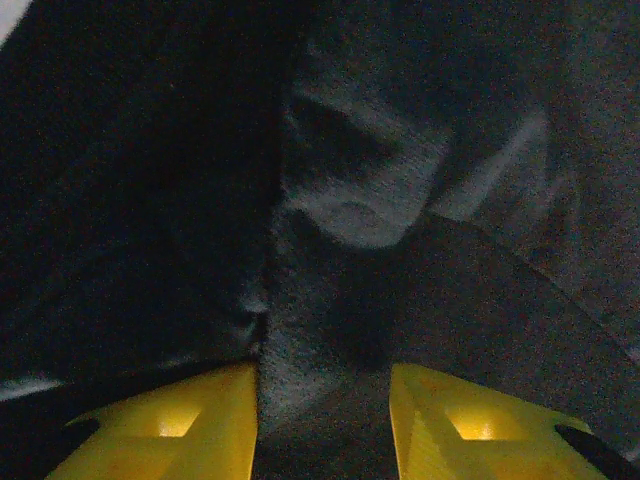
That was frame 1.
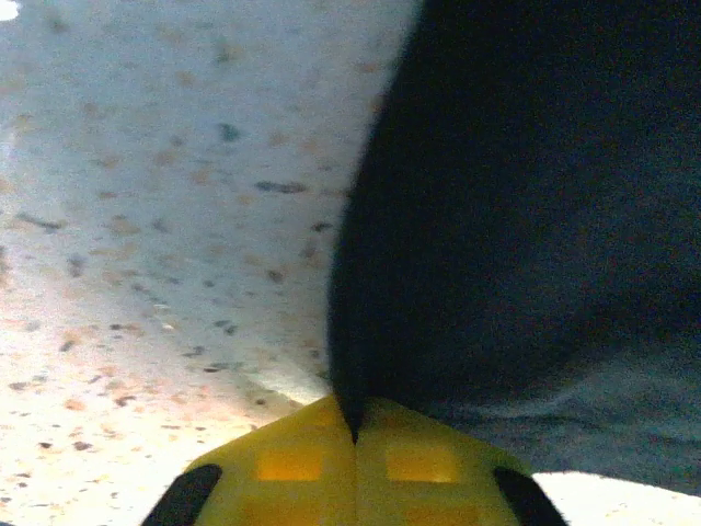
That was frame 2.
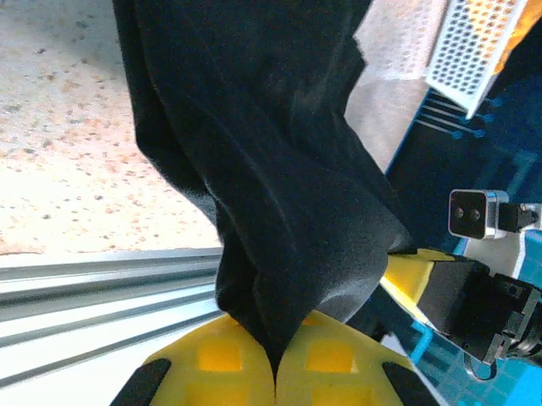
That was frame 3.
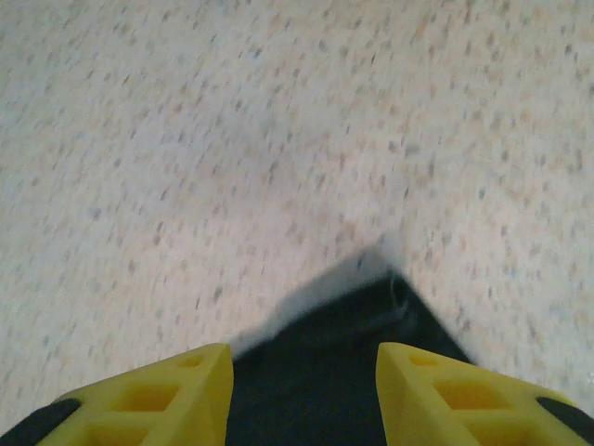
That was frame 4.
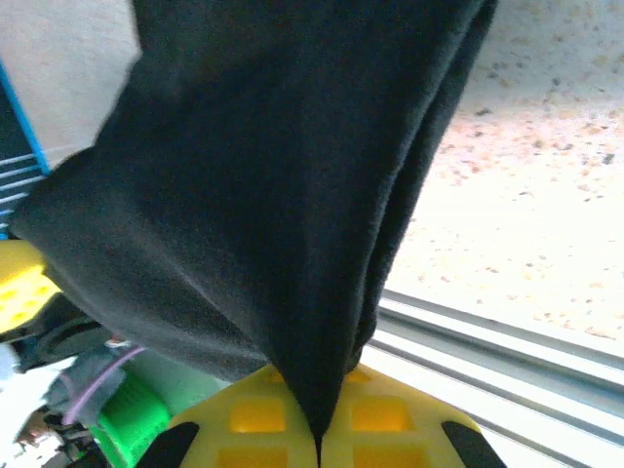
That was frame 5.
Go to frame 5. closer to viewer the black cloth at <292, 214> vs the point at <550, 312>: the black cloth at <292, 214>
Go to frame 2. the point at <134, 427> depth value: 3.4 inches
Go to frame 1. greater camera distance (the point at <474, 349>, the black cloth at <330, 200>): the point at <474, 349>
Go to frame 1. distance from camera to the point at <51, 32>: 2.7 inches
